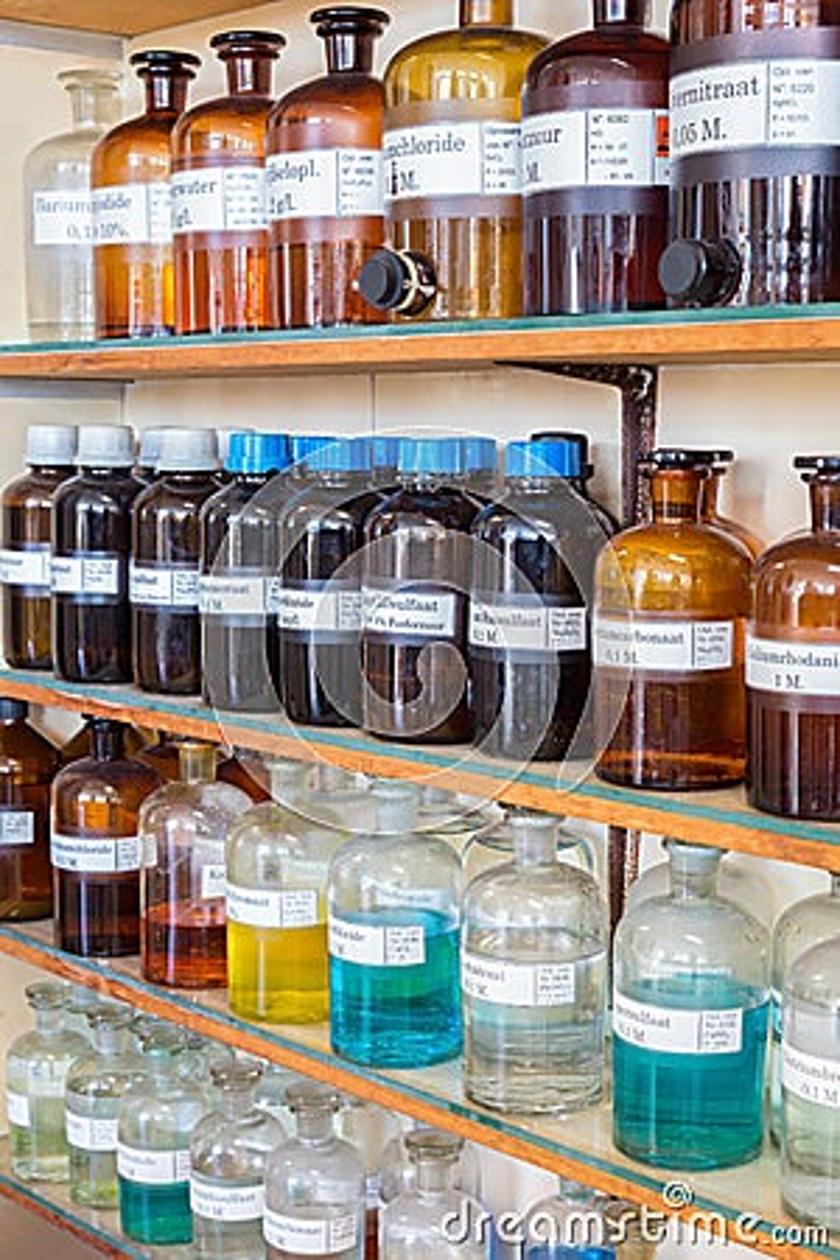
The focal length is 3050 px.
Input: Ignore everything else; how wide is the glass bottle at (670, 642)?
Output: 0.10 meters
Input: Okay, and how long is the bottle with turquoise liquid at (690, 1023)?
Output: 0.22 meters
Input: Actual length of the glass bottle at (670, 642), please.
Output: 0.22 meters
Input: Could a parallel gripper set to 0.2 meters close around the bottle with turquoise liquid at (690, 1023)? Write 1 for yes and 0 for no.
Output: 1
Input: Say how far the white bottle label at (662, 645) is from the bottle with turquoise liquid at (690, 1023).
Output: 0.25 meters
